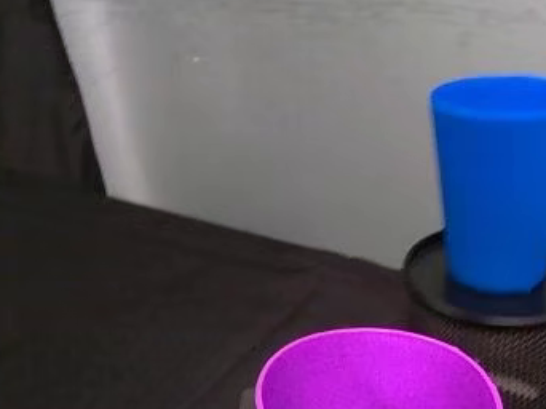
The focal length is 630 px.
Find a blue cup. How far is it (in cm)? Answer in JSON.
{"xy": [506, 131], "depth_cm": 22.7}
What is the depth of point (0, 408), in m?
0.361
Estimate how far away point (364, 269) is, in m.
0.462
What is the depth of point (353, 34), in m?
0.738
